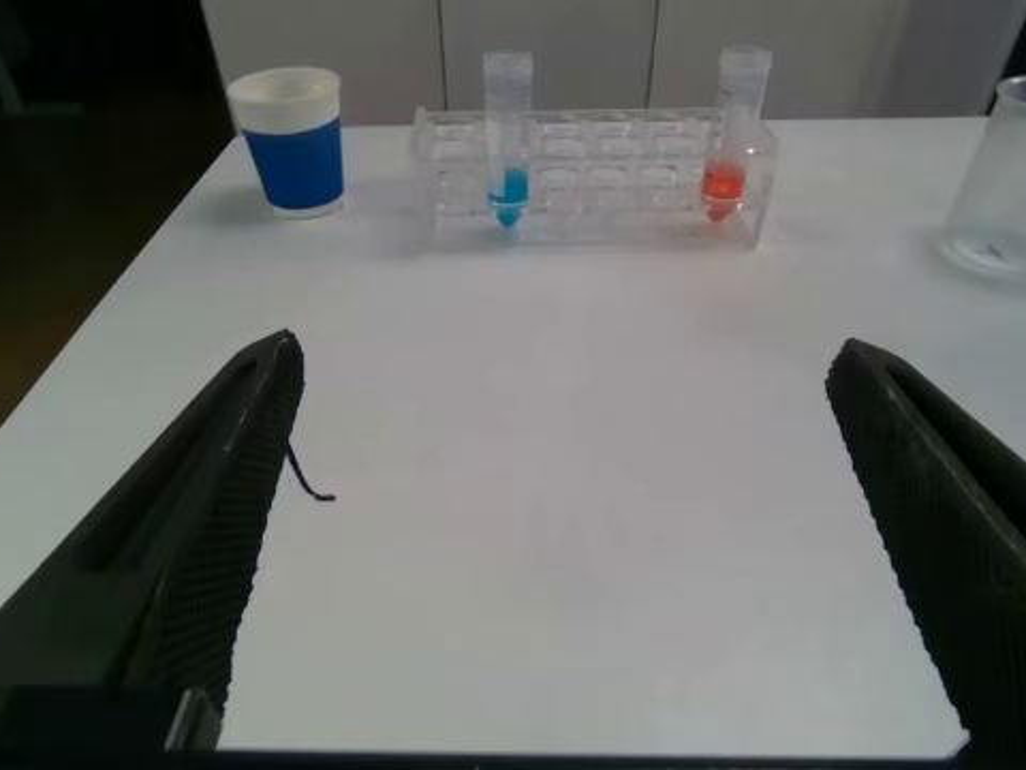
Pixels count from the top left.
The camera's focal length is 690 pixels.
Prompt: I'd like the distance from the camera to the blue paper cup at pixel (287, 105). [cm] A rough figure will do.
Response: 46 cm

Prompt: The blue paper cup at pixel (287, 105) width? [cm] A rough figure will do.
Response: 6 cm

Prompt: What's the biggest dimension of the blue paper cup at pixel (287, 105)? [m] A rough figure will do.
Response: 0.11 m

